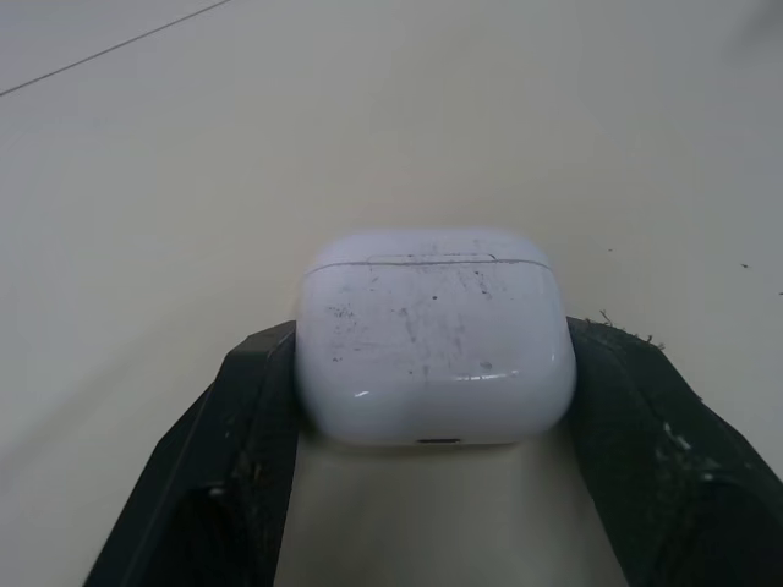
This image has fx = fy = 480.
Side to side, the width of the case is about 5 centimeters.
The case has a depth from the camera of 8 centimeters.
